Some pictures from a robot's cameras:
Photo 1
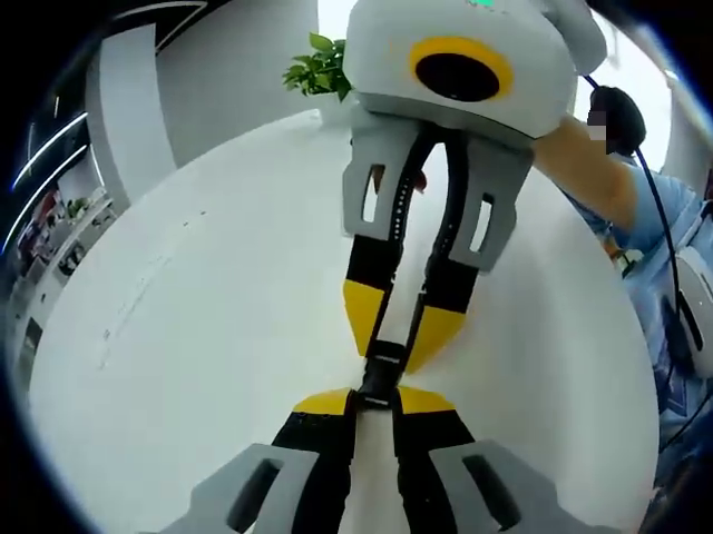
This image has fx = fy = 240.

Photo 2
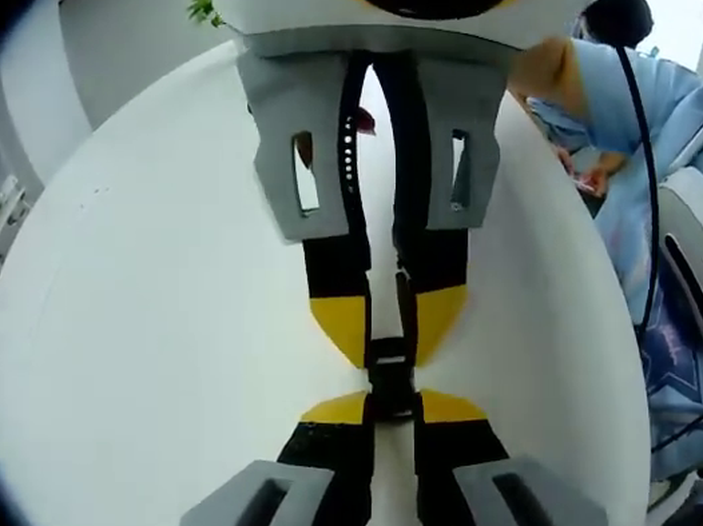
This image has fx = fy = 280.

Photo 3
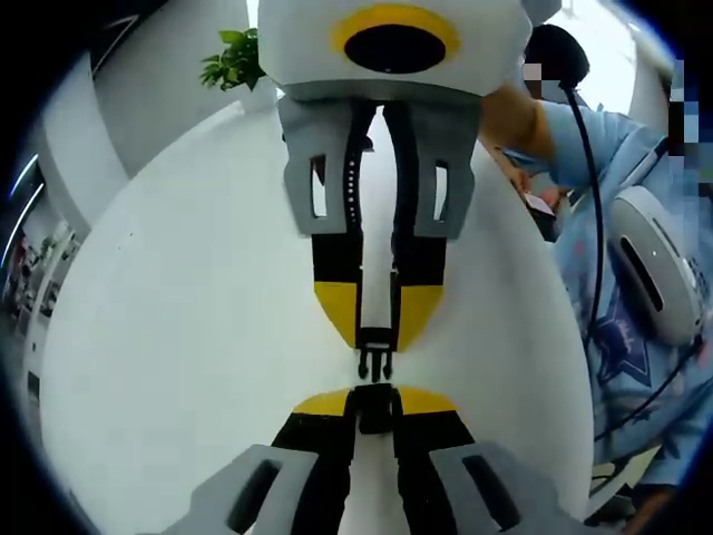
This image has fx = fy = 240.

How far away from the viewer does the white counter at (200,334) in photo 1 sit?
About 0.153 m.
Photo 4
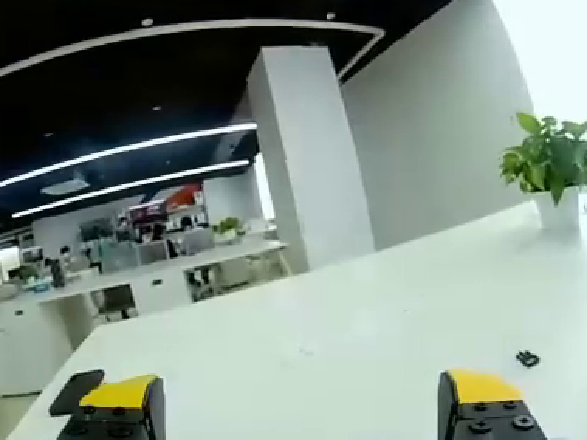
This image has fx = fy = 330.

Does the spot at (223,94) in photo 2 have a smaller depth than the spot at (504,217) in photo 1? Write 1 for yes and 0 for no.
0
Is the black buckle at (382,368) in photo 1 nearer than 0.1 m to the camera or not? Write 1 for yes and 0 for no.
0
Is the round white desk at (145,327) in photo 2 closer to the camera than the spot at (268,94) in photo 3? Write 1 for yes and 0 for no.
1
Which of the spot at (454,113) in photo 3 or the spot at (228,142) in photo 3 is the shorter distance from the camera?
The spot at (454,113) in photo 3.
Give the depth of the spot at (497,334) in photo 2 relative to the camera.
About 0.141 m.
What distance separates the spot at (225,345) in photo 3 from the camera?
About 0.145 m.
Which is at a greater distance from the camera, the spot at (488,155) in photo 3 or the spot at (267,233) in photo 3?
The spot at (488,155) in photo 3.
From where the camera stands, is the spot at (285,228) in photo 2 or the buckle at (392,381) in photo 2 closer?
The spot at (285,228) in photo 2.
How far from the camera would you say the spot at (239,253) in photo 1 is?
About 0.220 m.
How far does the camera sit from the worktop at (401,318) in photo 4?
About 0.521 m.
